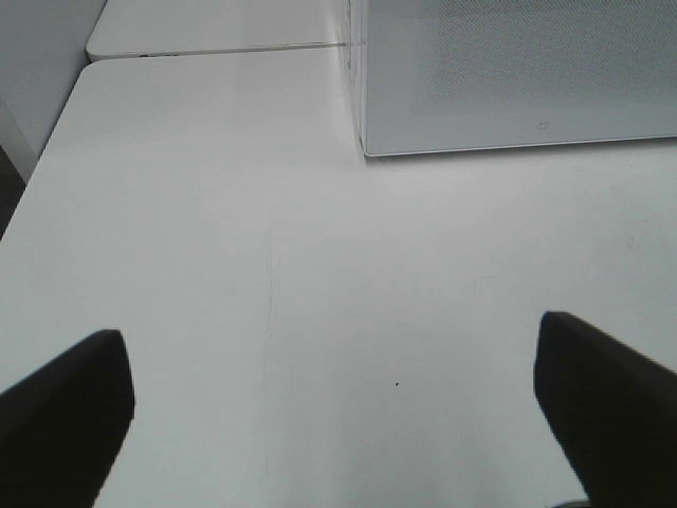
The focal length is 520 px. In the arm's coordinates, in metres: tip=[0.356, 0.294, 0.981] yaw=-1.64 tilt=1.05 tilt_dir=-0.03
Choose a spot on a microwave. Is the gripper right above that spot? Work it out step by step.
Microwave: at (447, 74)
Where the gripper would land: below the picture
Gap right in the picture ≈ 0.090 m
Gap up in the picture ≈ 0.345 m
Picture right, in the arm's axes = (cos(yaw), sin(yaw)) = (cos(-1.64), sin(-1.64)) = (-0.069, -0.998)
Picture up, in the arm's axes = (-sin(yaw), cos(yaw)) = (0.998, -0.069)
Move = gap right × picture right + gap up × picture up = 0.090 × (-0.069, -0.998) + 0.345 × (0.998, -0.069) = (0.338, -0.114) m
Goal = tip + move = (0.356, 0.294) + (0.338, -0.114) = (0.694, 0.180) m
Distance to move = √(0.338² + (-0.114)²) = 0.357 m
Lined up (within 0.02 m)? 0.357 ≥ 0.02, so no
